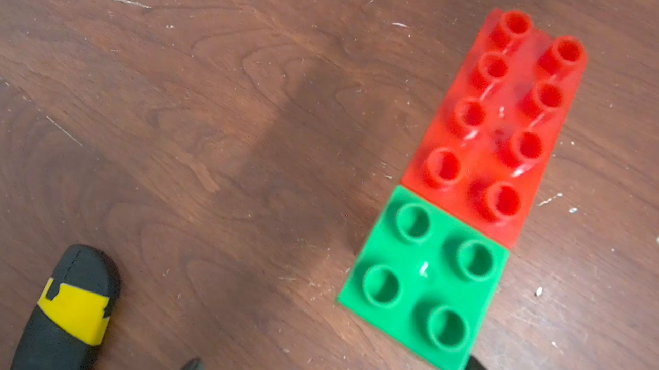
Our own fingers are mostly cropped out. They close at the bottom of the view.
the lime green brick at pixel (421, 283) sideways distance from gripper - right 20 mm
the black-and-yellow utility knife at pixel (72, 311) sideways correction - left 142 mm
end effector approach distance the black-and-yellow utility knife at pixel (72, 311) - 73 mm
the lime green brick at pixel (421, 283) up/down from approach axis (gripper frame) - up 30 mm
